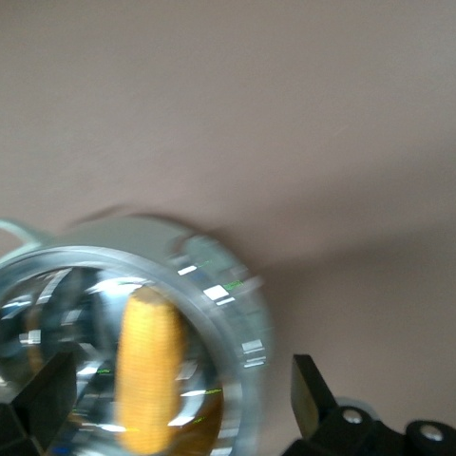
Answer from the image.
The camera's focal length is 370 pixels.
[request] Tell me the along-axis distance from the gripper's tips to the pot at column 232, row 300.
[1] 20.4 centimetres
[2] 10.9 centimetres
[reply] 2
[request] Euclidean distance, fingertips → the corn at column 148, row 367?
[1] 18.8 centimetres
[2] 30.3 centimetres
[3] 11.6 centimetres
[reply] 3
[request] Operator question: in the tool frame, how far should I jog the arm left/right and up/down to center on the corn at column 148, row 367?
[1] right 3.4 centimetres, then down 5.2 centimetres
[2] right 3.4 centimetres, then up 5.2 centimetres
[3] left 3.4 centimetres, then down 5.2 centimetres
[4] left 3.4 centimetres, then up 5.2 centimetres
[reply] 3
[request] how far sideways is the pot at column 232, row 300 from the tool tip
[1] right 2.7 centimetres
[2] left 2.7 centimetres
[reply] 1
